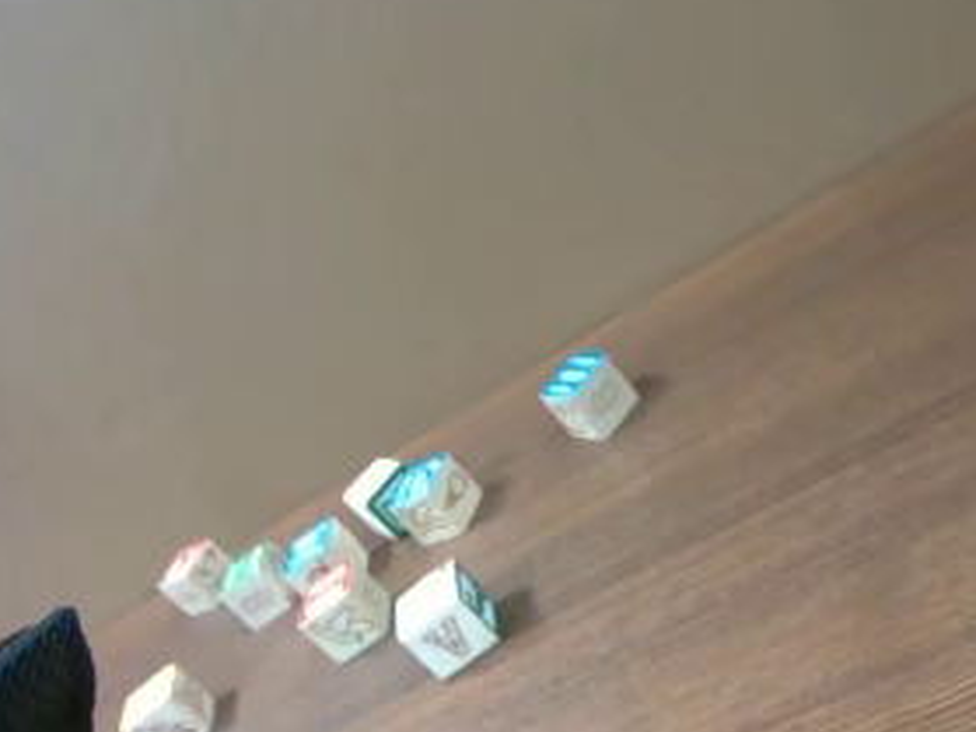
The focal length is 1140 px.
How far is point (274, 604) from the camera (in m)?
0.61
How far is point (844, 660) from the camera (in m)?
0.34
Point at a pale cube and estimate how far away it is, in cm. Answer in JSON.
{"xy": [446, 614], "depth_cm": 45.3}
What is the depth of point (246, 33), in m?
0.59
